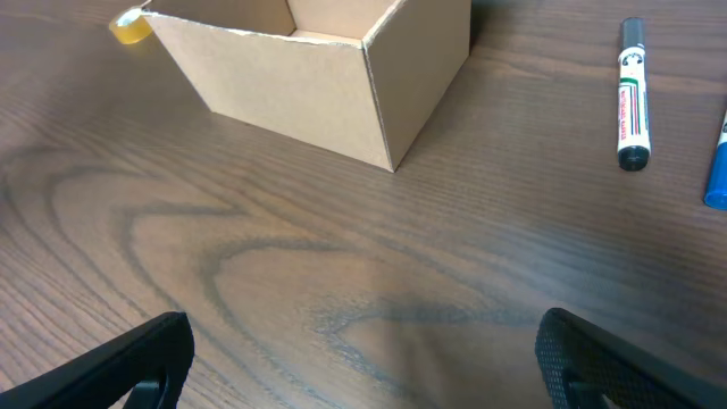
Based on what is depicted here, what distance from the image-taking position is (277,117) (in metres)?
0.28

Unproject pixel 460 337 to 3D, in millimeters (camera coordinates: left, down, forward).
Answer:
(-51, 68, 185)

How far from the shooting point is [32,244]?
0.952ft

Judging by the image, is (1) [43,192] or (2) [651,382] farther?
(1) [43,192]

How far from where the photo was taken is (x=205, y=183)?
0.937 ft

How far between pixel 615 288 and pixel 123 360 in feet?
0.68

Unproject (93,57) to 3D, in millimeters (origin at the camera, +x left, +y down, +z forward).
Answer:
(329, -180, 451)

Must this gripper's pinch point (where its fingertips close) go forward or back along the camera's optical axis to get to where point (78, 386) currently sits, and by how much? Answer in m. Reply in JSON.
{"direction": "back", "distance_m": 0.033}

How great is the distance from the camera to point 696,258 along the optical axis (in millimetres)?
182

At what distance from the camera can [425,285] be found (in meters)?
0.20

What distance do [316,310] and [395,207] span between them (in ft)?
0.26

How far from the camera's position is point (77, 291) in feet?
0.84

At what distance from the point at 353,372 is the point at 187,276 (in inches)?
5.05

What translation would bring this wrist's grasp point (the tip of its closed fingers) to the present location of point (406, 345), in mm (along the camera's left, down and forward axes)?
(-24, 39, 94)

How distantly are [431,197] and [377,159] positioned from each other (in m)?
0.04

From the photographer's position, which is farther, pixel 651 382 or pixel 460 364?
pixel 460 364

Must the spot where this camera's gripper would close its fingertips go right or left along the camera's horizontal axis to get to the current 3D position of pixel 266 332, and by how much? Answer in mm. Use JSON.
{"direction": "left", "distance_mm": 53}

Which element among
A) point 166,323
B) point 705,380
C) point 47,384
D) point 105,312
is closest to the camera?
point 47,384

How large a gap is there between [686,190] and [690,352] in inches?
3.57

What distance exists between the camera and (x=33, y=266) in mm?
277

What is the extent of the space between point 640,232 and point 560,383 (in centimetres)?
15.6

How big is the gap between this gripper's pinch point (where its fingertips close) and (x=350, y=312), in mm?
113

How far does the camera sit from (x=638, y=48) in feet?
0.82

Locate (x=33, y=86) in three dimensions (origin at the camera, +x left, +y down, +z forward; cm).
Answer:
(39.4, -14.0, 44.1)

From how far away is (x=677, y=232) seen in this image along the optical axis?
7.51 inches

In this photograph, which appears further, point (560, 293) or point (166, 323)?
point (560, 293)

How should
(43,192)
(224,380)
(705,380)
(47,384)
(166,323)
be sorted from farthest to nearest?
(43,192) → (224,380) → (705,380) → (166,323) → (47,384)
